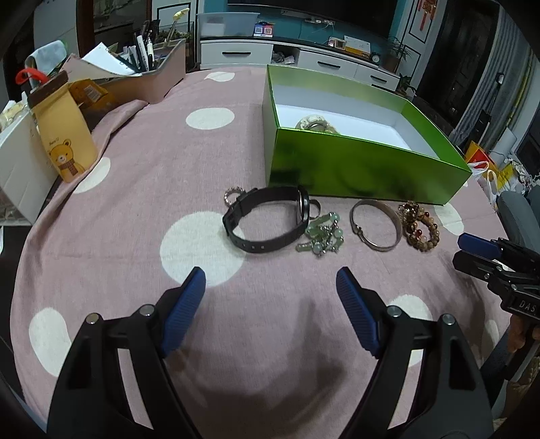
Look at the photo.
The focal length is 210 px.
Q: Quick check: width of the black watch @ (248, 200)? Answer in inches. Tell me briefly.
A: Looks like 2.6in.
Q: What is the depth value of the black watch @ (248, 200)? Answer in inches. Tell me briefly.
A: Its depth is about 6.8in.
Q: Which one is less deep in the scene, the pen holder box @ (151, 87) or the green box @ (370, 162)? Tell me briefly.
A: The green box is closest.
